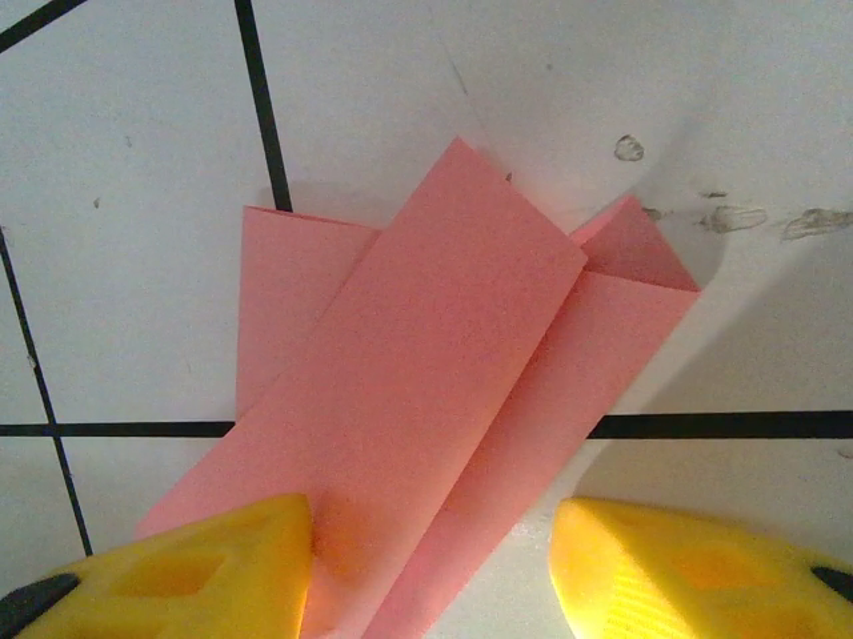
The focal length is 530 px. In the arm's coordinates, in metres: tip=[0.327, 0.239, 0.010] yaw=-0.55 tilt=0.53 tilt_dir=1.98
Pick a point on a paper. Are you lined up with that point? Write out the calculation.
Paper: pixel (375, 418)
Spot straight below the gripper: (437, 519)
Gap right in the picture ≈ -0.010 m
Gap up in the picture ≈ 0.018 m
Picture right, in the arm's axes = (cos(yaw), sin(yaw)) = (cos(-0.55), sin(-0.55)) = (0.853, -0.523)
Picture up, in the arm's axes = (-sin(yaw), cos(yaw)) = (0.523, 0.853)
Move = gap right × picture right + gap up × picture up = -0.010 × (0.853, -0.523) + 0.018 × (0.523, 0.853) = (0.001, 0.021) m
New position = tip + move = (0.327, 0.239) + (0.001, 0.021) = (0.328, 0.260) m
Length of the move = √(0.001² + 0.021²) = 0.021 m
Lined up (within 0.02 m)? 0.021 ≥ 0.02, so no
